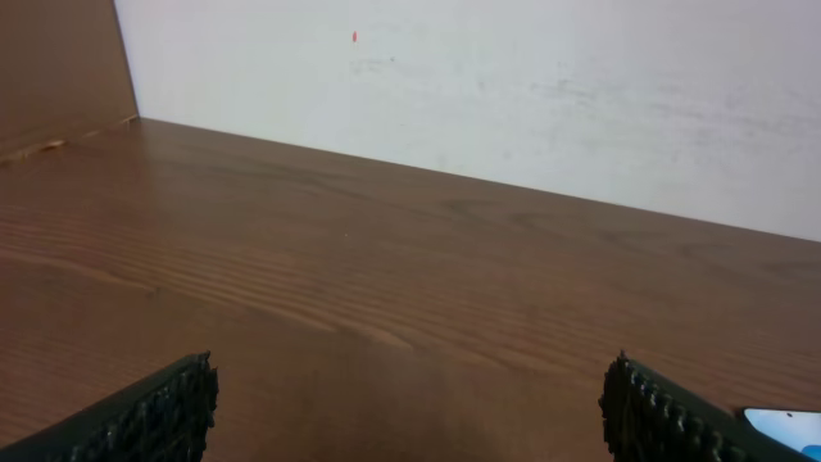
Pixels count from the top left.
From the viewpoint of this photo, the phone is 11.3 inches away.
To reach the phone, the hand has to go right.
